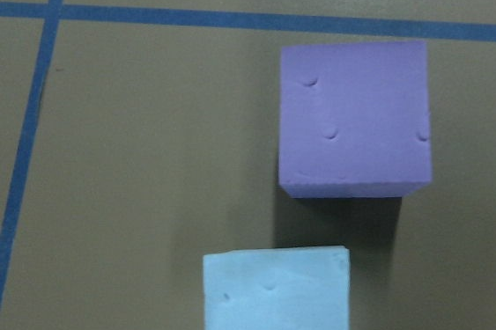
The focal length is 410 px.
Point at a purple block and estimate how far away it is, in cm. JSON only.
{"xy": [354, 116], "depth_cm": 16.7}
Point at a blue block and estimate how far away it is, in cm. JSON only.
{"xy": [277, 319], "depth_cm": 16.2}
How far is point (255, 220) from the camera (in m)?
0.225
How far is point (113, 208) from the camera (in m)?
0.235
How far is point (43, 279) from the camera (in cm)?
23.3
